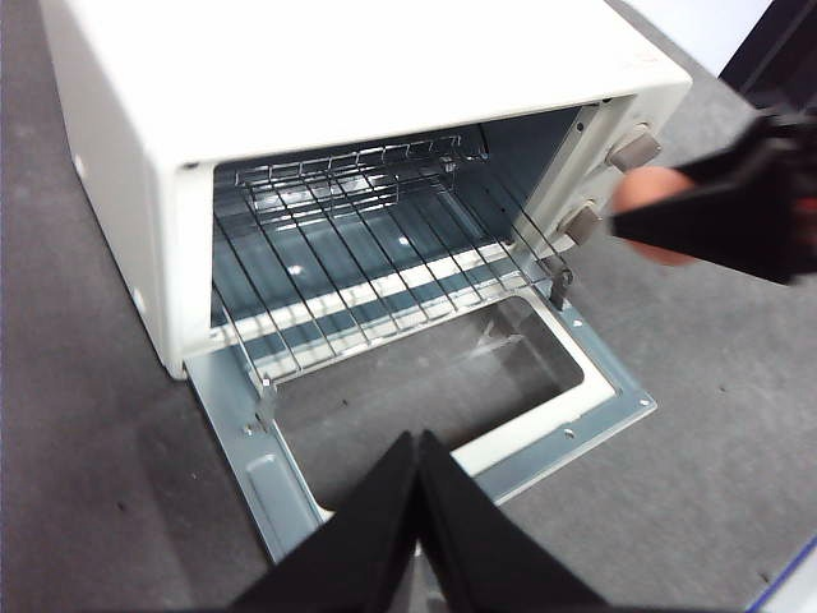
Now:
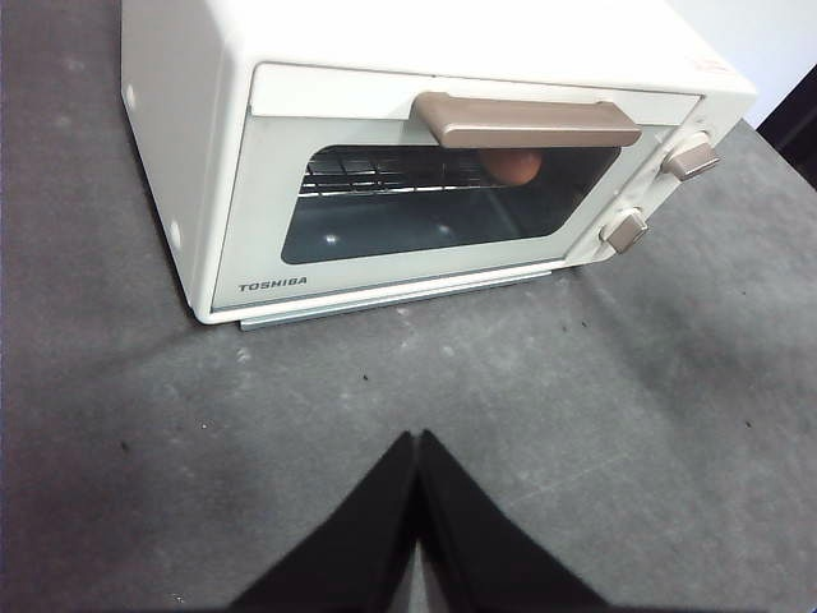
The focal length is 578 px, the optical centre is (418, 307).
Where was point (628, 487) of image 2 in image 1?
[607, 469]
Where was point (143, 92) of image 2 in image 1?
[91, 165]
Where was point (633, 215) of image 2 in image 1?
[588, 207]
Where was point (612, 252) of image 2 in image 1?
[572, 243]
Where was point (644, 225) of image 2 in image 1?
[599, 215]
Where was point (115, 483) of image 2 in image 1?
[117, 543]
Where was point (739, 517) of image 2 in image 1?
[718, 483]
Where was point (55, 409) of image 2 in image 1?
[52, 481]
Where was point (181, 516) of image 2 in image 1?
[183, 565]
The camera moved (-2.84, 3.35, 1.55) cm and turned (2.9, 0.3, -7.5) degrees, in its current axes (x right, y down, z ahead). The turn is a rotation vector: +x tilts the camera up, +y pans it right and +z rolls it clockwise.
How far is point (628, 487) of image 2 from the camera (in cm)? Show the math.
Match in image 1: (607, 469)
Lens distortion: small
With the camera's turn undone = (607, 469) rotated by (-2.9, -0.3, 7.5) degrees = (582, 524)
Parallax in x = 582 − 628 = -46 px
Pixels from centre = 582 − 418 = 164 px
Depth = (focal length × move right − pixels from centre × move ahead) / parallax = (578 × (-2.84) − 164 × 1.55) / (-46) = (-1641.52 − 254.2) / (-46) = -1895.72 / (-46) = 41.2 cm
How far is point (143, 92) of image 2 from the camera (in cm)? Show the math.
Match in image 1: (91, 165)
Lens distortion: small
With the camera's turn undone = (91, 165) rotated by (-2.9, -0.3, 7.5) degrees = (110, 154)
Parallax in y = 154 − 92 = 62 px
Pixels from centre = 154 − 307 = -153 px
Depth = (focal length × move down − pixels from centre × move ahead) / parallax = (578 × 3.35 − (-153) × 1.55) / 62 = (1936.3 − (-237.15)) / 62 = 2173.45 / 62 = 35.1 cm
